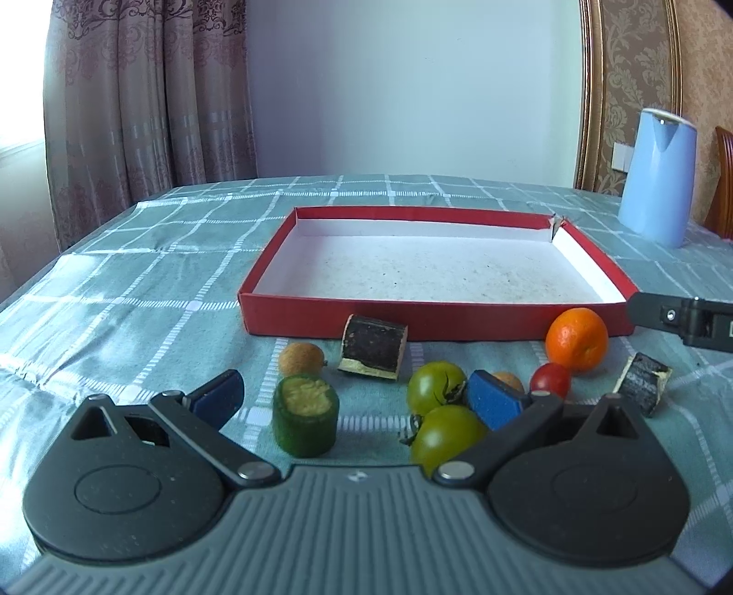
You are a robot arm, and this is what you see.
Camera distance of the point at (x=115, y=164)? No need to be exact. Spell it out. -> Seventy centimetres.
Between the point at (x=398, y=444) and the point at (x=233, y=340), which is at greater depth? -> The point at (x=233, y=340).
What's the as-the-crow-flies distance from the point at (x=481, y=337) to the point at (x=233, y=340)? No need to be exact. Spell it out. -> Seventeen centimetres.
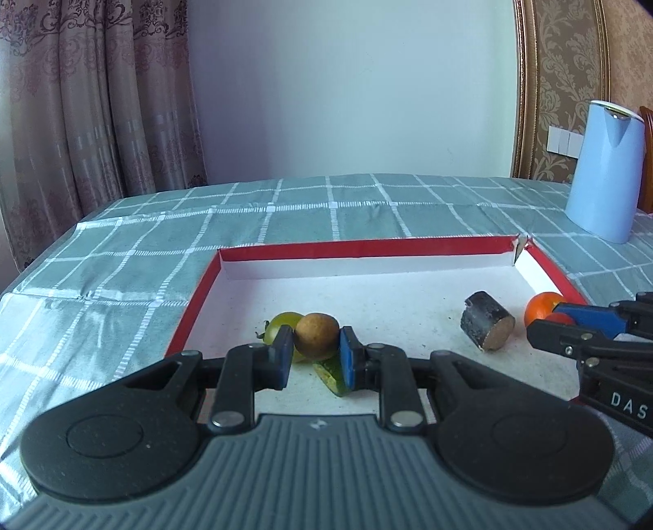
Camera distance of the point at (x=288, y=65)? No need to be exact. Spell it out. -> Ninety-five centimetres.
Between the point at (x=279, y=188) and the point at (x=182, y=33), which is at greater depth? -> The point at (x=182, y=33).
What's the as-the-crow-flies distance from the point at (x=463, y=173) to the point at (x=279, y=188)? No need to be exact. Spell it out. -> Seventy-nine centimetres.
